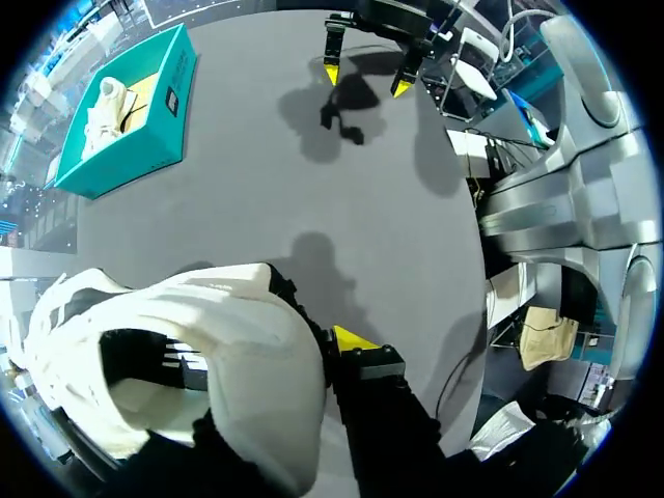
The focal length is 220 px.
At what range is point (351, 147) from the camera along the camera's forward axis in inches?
15.31

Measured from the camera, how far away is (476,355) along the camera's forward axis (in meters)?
0.40

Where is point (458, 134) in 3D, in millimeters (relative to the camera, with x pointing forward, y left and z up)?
(692, -544, 469)

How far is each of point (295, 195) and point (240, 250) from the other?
0.13 meters

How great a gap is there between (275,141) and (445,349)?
54.9 cm

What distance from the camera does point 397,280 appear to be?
0.38 m

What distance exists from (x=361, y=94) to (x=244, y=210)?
0.36 metres

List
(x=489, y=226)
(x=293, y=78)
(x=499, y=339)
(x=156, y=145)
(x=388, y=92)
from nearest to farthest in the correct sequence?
(x=156, y=145), (x=293, y=78), (x=388, y=92), (x=489, y=226), (x=499, y=339)

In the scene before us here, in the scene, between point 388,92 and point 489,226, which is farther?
point 489,226

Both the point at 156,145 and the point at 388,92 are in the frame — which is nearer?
the point at 156,145

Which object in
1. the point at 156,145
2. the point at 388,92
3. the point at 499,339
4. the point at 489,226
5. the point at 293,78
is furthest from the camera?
the point at 499,339

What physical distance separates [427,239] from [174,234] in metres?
0.48

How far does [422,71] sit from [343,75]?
1.71 metres

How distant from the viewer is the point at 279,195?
0.36 m

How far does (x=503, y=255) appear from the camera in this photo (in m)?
0.66

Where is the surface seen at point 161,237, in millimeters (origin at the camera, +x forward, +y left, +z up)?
(321, 302, 21)

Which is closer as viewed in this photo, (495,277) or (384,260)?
(384,260)

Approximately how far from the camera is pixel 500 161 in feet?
2.32

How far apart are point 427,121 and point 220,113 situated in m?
0.47

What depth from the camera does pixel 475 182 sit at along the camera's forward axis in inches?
27.70

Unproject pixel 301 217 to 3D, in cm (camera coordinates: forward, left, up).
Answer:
(36.6, 4.0, 5.2)

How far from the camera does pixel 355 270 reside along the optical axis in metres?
0.37

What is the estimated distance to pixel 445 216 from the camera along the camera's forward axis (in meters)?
0.41
